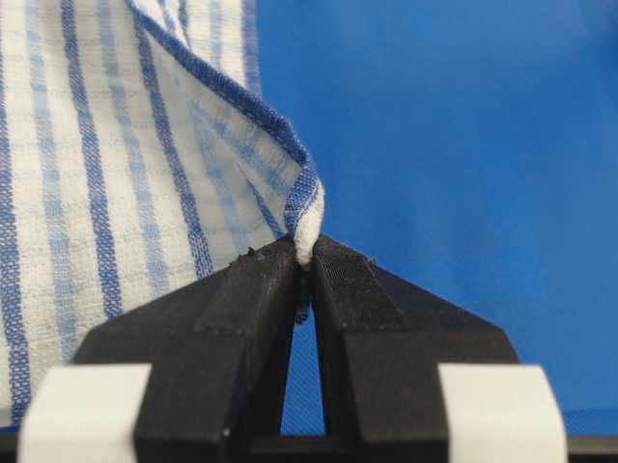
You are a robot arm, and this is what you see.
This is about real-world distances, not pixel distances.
Measured point to point, the point at 155,286 and the point at 124,91 are 3.0 inches apart.
Seen from the camera, the point at 232,34 lies at a depth of 9.9 inches.
Along the camera's viewing axis, the point at 466,228 is 9.9 inches out.
Straight-line distance, the point at 232,34 to the point at 319,299: 6.3 inches.
The depth of the point at 319,299 is 5.0 inches.
From the lens, the point at 155,286 is about 8.1 inches away.
The camera sees the point at 100,134 at a depth of 8.8 inches.
